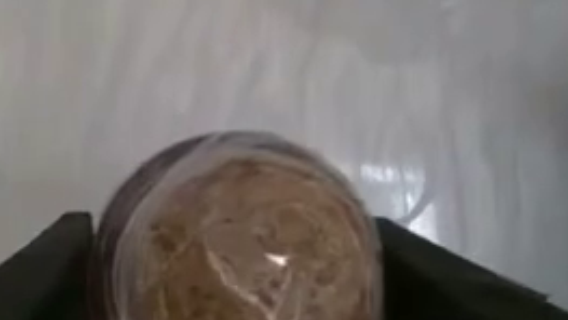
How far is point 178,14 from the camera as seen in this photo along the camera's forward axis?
0.159m

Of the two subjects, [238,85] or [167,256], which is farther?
[238,85]

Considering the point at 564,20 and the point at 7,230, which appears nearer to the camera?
the point at 7,230

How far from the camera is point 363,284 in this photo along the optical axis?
0.301 feet

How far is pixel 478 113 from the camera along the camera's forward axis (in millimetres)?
163

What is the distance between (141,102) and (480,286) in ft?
0.300

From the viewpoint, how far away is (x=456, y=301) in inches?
3.18

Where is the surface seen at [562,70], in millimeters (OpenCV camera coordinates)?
(61, -20, 167)

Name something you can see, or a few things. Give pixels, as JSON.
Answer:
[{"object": "small cork-topped glass jar", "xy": [234, 273]}]

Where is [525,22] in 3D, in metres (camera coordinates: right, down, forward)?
(0.054, -0.031, 0.168)

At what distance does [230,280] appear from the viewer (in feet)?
0.279

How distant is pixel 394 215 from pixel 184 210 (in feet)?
0.255

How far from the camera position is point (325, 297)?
8.8 centimetres

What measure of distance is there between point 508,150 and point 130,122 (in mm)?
83

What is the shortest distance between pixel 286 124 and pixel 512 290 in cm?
7.9

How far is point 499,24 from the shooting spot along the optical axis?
6.59 inches

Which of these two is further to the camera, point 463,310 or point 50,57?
point 50,57

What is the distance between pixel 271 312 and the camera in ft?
0.279
